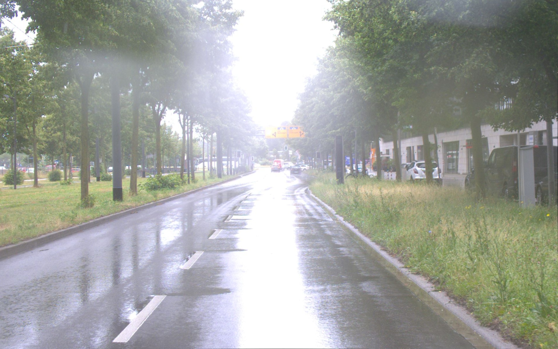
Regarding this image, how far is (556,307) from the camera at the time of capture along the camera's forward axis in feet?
25.8

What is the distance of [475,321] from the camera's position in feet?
30.7

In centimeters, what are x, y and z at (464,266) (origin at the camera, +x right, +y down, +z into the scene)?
(228, 116, 1209)

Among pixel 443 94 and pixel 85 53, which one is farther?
pixel 443 94

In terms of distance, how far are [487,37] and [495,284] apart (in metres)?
9.49

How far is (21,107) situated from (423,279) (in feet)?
198

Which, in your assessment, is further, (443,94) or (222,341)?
(443,94)

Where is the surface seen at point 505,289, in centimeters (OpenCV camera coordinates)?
(215, 111, 939)

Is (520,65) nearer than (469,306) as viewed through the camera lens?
No

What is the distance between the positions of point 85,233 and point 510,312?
13.9 metres

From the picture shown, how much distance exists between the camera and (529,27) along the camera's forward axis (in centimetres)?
1985

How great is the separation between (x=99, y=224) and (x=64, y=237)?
11.9 feet

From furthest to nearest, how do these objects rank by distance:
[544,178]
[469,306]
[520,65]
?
1. [544,178]
2. [520,65]
3. [469,306]

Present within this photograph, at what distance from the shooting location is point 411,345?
27.4ft

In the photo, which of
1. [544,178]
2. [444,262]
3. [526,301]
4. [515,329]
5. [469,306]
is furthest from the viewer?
[544,178]

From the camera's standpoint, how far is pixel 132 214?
28145mm

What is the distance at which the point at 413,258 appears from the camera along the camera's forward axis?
48.0 ft

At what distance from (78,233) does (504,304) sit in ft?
43.5

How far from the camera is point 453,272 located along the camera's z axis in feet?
39.0

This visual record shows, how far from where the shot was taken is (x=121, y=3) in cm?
1988

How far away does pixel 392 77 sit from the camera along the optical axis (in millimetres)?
27965

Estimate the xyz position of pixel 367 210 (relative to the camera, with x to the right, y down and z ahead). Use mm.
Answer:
(2422, 1048, 26808)

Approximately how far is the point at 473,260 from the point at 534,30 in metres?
8.65
